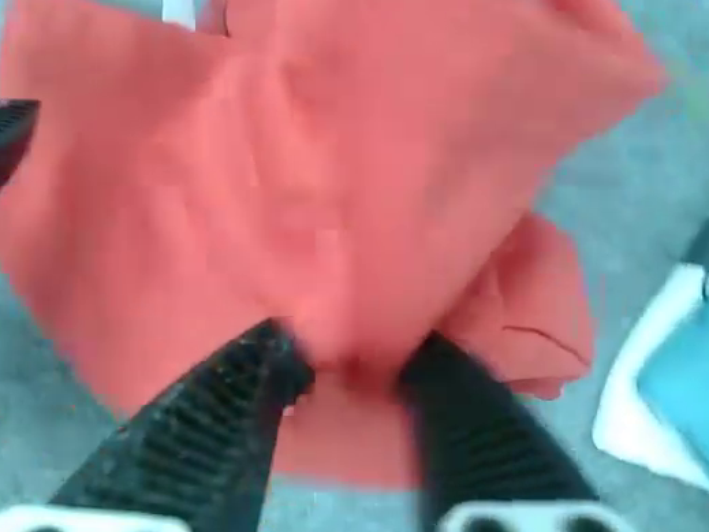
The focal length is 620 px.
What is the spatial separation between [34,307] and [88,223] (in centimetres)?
4.7

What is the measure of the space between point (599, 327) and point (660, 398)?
1.47 inches

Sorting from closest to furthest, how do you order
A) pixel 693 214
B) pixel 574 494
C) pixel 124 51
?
pixel 574 494, pixel 124 51, pixel 693 214

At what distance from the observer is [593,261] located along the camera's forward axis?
25.0cm

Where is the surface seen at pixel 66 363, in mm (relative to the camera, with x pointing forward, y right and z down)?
(266, -123, 41)

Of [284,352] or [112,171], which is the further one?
[112,171]

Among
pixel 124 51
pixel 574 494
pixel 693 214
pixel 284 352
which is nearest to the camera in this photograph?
pixel 574 494

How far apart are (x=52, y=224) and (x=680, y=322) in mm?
244

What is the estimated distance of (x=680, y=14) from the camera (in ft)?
0.733

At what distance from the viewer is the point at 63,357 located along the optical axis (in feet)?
0.867

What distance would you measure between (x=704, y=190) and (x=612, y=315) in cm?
5.9

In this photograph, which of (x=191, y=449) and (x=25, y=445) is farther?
(x=25, y=445)

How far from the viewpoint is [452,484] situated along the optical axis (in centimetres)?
9.0

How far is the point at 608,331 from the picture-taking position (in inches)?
10.13

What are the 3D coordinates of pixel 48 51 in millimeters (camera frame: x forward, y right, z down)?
(218, -108, -76)

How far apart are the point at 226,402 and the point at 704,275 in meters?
0.201

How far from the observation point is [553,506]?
0.082m

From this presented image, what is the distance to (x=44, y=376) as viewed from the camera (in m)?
0.268

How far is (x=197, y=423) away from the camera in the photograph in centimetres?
9.8

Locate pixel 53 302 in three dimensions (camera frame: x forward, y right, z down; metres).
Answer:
(0.246, -0.118, 0.014)

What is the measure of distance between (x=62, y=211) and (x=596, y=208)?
0.676 feet

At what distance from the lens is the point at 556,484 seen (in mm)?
87

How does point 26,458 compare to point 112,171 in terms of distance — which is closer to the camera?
point 112,171
